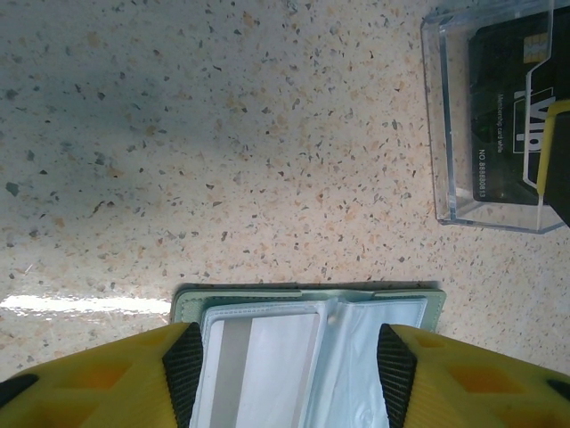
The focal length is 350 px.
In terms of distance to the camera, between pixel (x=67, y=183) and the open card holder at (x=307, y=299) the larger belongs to the open card holder at (x=307, y=299).
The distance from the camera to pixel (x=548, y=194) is 13.8 cm.
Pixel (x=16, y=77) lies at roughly 10.3 cm from the camera.
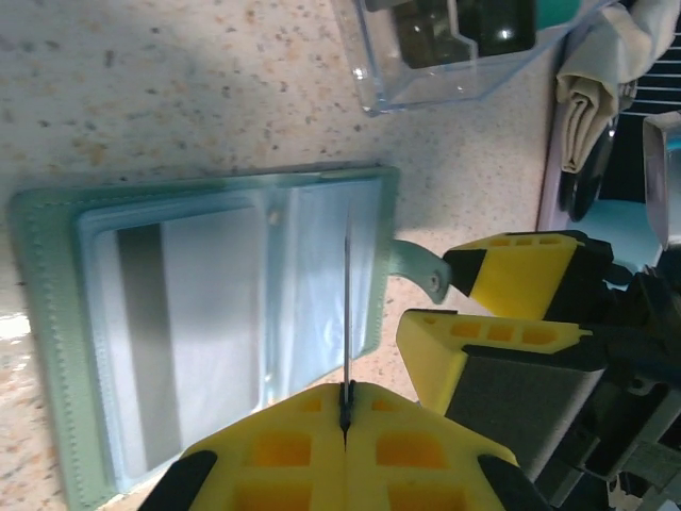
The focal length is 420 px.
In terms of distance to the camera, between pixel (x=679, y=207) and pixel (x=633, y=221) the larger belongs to pixel (x=633, y=221).
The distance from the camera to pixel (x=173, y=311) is 13.3 cm.
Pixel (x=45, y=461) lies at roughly 12.3 cm from the camera.
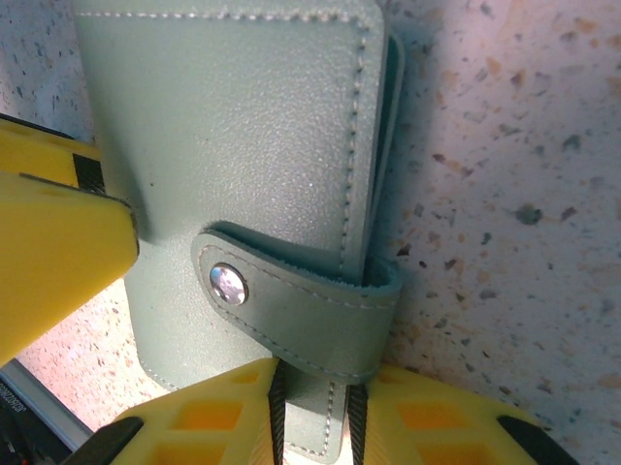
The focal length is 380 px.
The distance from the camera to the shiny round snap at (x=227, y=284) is 8.0 cm.
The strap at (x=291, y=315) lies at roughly 7.4 cm from the camera.
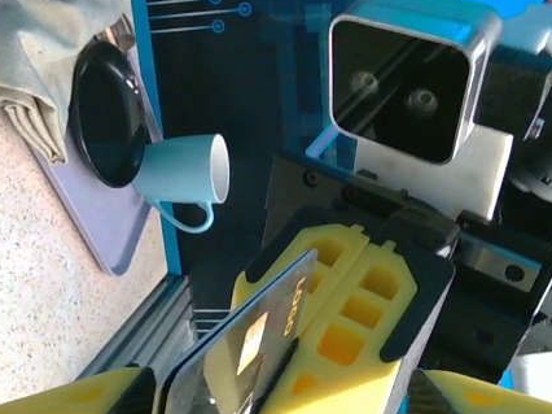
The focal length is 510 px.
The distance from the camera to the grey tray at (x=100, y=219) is 52.6 cm.
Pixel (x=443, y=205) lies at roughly 18.0 cm from the camera.
